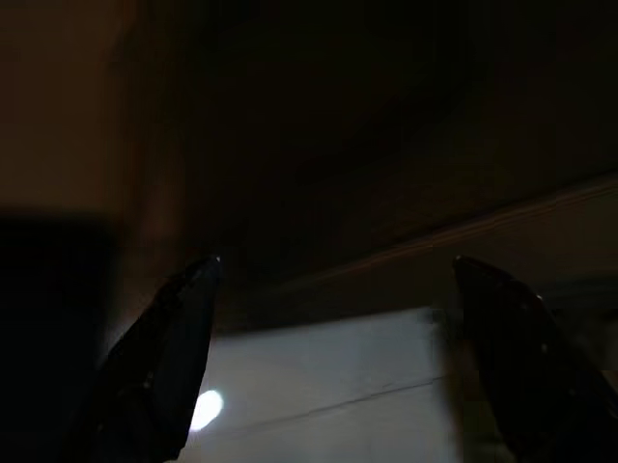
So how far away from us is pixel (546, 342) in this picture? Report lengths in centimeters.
Around 7.4 cm.
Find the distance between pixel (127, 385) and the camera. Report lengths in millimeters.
67 mm from the camera.
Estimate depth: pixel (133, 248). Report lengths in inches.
Maybe 32.3 in.
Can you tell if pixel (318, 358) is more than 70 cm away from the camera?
Yes
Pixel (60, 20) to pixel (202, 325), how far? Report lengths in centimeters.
Looks like 100.9 cm.
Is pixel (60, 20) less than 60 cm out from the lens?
No
